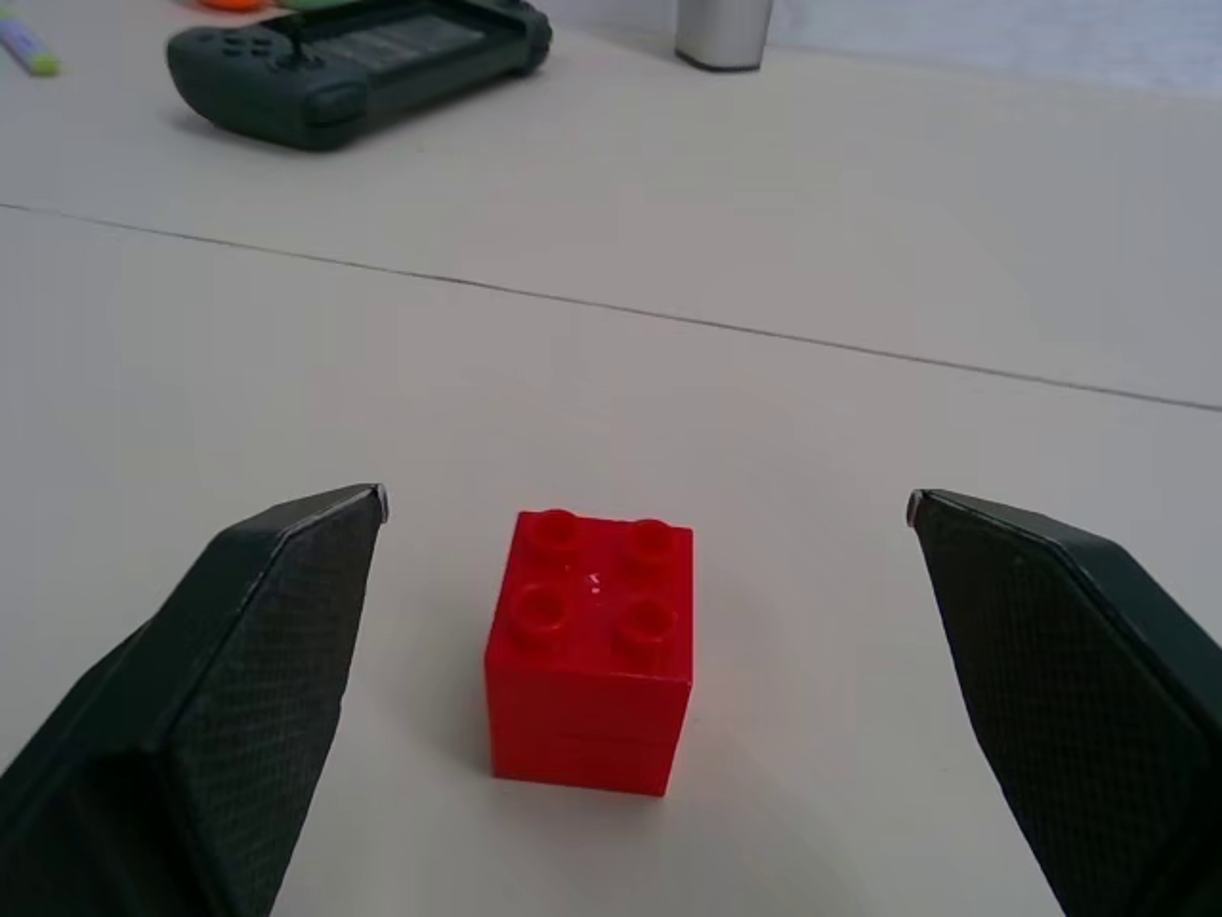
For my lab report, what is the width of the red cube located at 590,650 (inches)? Approximately 1.2 in.
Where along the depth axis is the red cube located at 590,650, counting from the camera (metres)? Approximately 0.113 m.
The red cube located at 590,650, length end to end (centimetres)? Approximately 4.5 cm.
